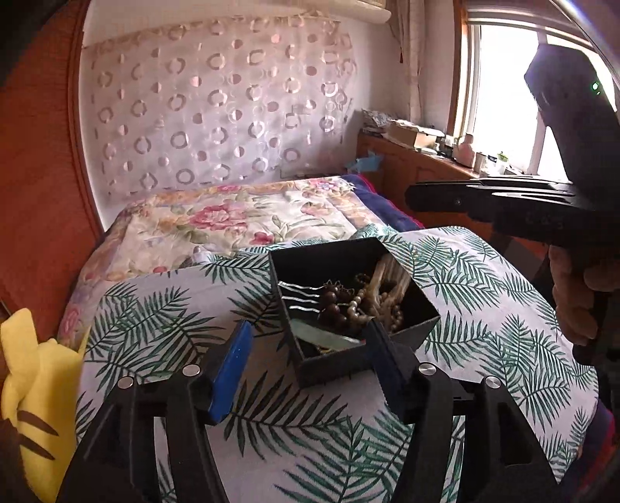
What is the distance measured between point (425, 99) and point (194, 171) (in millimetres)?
2118

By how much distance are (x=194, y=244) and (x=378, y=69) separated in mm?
2213

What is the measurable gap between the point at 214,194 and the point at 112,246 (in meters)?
0.642

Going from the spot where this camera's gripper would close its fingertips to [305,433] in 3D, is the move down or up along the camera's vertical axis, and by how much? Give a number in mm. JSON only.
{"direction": "down", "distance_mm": 100}

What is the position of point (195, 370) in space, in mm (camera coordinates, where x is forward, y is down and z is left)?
(71, 38, 40)

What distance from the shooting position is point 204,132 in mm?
1555

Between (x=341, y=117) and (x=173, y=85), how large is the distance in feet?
4.841

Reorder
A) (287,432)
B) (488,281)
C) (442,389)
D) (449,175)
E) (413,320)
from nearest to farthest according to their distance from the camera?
(442,389)
(287,432)
(413,320)
(488,281)
(449,175)

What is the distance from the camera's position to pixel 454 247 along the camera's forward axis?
0.373 meters

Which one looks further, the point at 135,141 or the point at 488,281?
the point at 135,141

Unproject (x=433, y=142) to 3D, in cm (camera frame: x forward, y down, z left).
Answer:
(149.1, -93.7, -95.6)

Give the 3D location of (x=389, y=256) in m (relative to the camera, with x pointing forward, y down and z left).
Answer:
(0.249, -0.007, -0.087)

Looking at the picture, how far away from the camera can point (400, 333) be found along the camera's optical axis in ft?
0.563

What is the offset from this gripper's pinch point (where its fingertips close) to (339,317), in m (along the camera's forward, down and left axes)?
(0.086, 0.015, -0.028)

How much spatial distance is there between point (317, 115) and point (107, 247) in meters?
1.844

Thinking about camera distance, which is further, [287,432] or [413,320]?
[413,320]

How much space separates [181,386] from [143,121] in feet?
6.854

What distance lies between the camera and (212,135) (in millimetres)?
1601

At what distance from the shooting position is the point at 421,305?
204 millimetres

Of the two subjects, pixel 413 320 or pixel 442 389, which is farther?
pixel 413 320

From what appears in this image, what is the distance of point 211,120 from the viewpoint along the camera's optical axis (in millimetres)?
1519

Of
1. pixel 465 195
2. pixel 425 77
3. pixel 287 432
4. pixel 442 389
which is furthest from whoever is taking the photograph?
pixel 425 77

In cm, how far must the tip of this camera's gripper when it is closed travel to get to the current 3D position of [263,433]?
10.9

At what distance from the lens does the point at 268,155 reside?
1.882 m

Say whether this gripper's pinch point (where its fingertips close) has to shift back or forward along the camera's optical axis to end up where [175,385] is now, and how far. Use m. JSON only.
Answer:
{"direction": "back", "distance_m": 0.068}

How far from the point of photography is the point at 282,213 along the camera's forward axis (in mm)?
1061

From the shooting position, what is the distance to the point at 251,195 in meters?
1.214
